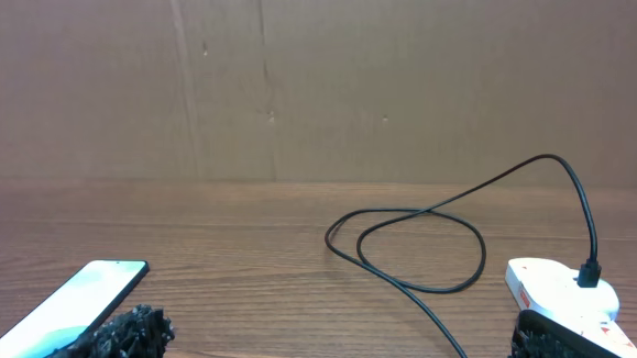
Q1. Measure how far the black plug at (590, 272) is from the gripper's fingertips.
A1. 28.7 centimeters.

